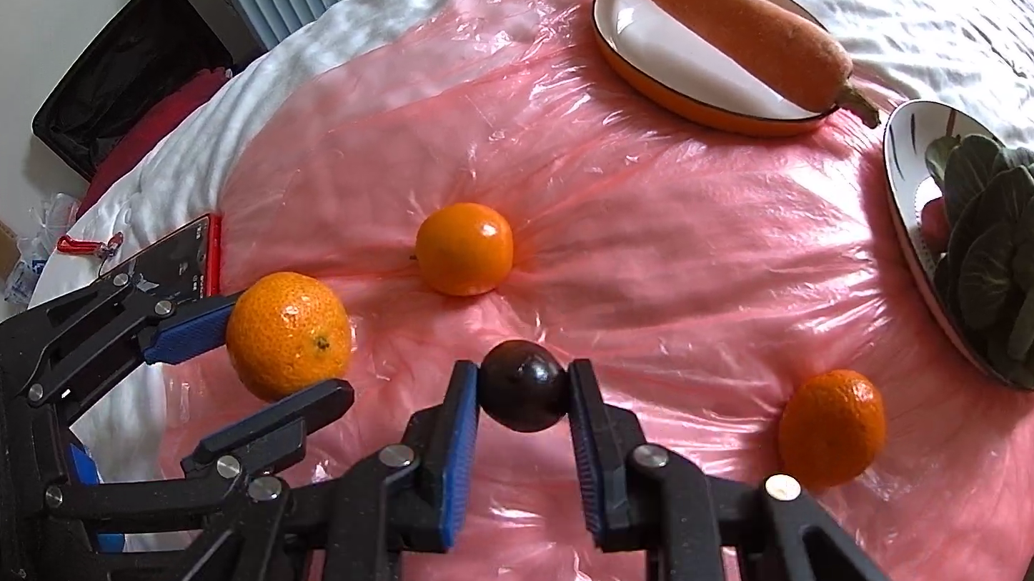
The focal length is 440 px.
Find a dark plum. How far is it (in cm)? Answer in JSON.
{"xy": [522, 395], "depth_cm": 11.1}
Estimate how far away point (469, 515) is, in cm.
13.1
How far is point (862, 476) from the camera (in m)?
0.119
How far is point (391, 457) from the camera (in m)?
0.077
